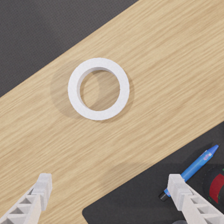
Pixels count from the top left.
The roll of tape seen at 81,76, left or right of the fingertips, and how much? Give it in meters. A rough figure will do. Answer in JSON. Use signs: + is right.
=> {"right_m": -0.04}
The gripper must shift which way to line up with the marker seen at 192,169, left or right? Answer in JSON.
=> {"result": "right"}
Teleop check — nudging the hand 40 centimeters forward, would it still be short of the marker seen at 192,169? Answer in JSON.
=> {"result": false}
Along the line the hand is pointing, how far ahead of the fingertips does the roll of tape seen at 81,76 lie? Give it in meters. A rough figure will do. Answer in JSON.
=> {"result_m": 0.26}
